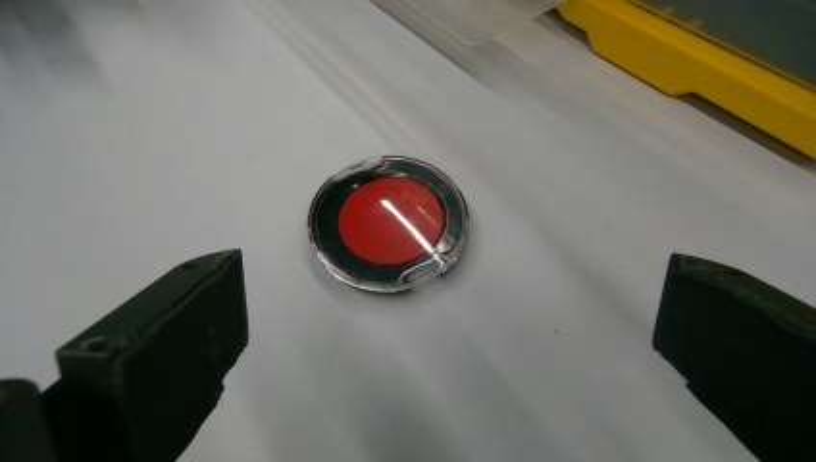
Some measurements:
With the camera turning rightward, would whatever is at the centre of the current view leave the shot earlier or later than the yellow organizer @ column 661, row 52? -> Earlier
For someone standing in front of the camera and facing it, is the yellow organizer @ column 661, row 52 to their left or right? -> Left
